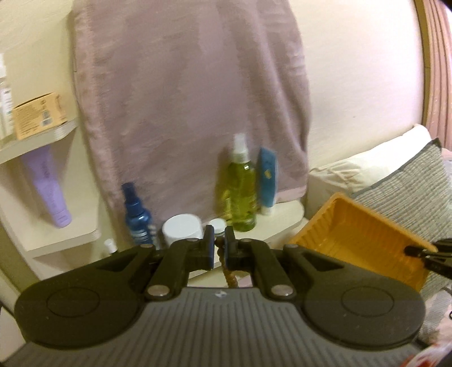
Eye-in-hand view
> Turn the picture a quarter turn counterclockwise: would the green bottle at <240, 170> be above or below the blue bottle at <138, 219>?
above
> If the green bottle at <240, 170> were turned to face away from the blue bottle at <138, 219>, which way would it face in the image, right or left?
right
